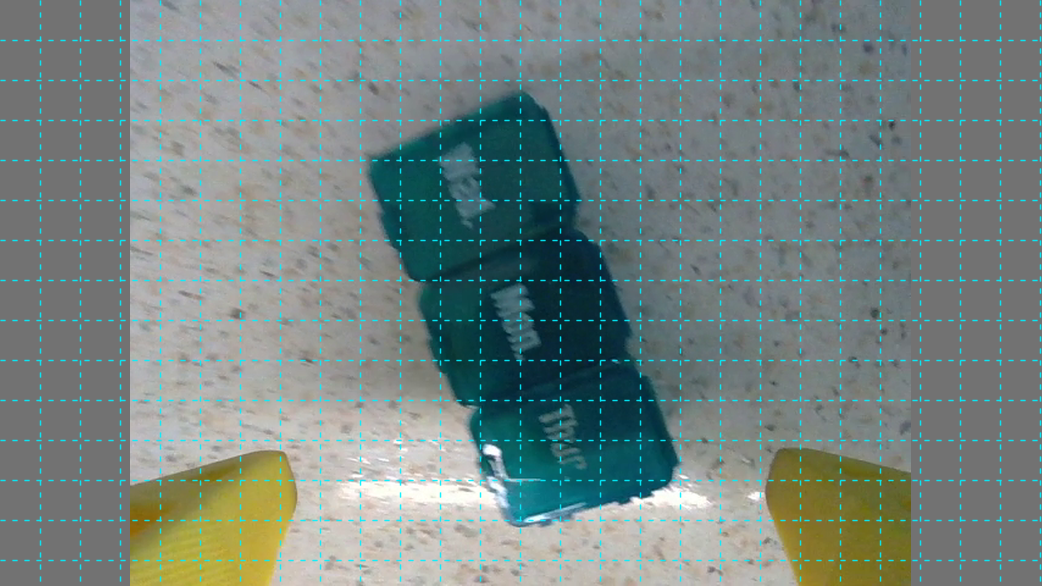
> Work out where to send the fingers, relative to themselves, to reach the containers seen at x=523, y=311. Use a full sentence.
From the current fingertip position, the containers seen at x=523, y=311 are reached by moving 0.1 cm to the left, 2.6 cm up and 2.0 cm forward.
